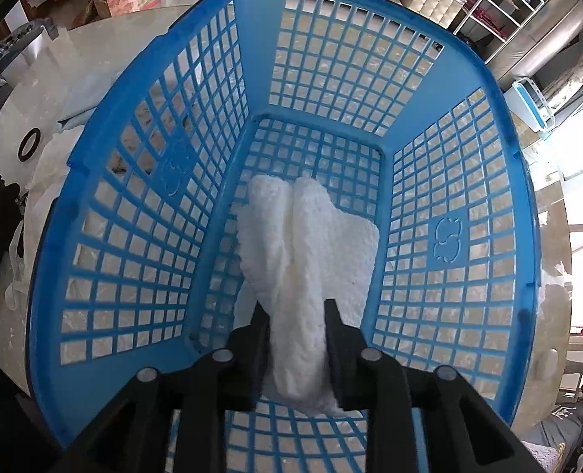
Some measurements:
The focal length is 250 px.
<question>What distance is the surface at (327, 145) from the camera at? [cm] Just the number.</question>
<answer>20.8</answer>
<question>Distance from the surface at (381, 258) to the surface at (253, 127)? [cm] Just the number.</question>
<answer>15.3</answer>
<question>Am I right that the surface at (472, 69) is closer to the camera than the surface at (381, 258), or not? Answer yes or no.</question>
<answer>yes</answer>
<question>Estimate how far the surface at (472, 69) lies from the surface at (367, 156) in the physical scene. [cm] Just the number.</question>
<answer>12.4</answer>
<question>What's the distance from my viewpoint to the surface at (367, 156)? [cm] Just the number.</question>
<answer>21.1</answer>
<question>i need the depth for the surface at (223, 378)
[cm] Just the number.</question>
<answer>6.8</answer>
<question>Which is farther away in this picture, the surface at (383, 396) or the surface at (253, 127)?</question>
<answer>surface at (253, 127)</answer>
